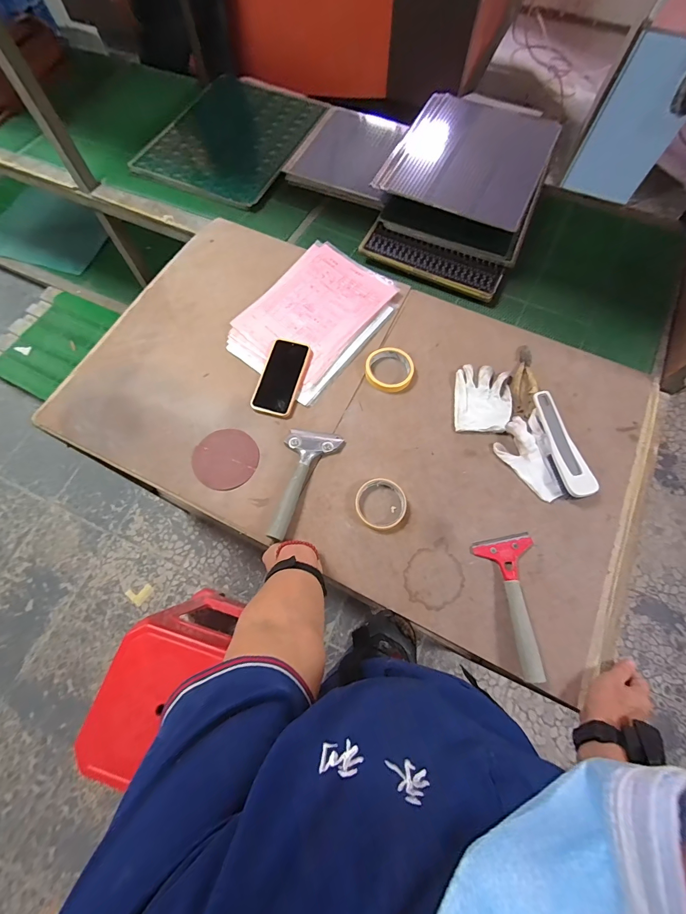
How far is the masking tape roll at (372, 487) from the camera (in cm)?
62.2
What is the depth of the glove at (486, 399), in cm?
70.0
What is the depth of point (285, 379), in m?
0.704
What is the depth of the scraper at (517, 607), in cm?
55.9
